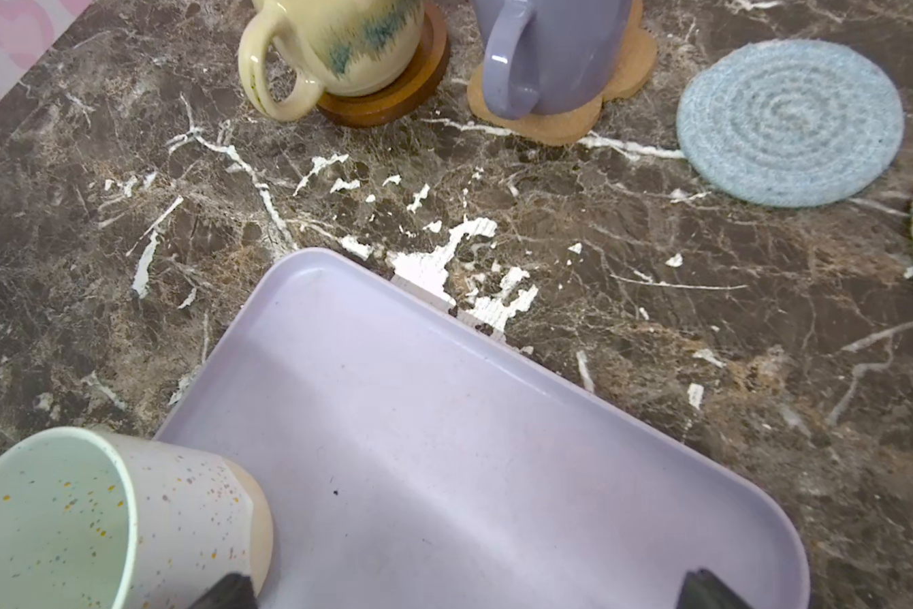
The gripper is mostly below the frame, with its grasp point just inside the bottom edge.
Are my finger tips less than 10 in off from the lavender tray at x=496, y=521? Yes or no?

yes

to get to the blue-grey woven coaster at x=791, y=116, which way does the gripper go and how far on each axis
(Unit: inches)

right: 7.2 in, up: 2.9 in, forward: 8.3 in

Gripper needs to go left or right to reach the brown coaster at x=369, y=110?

left

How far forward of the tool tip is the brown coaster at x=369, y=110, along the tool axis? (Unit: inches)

11.1 in

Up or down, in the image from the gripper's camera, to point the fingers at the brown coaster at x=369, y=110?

up

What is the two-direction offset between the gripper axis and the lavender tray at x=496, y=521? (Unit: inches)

right: 0.7 in, down: 3.5 in

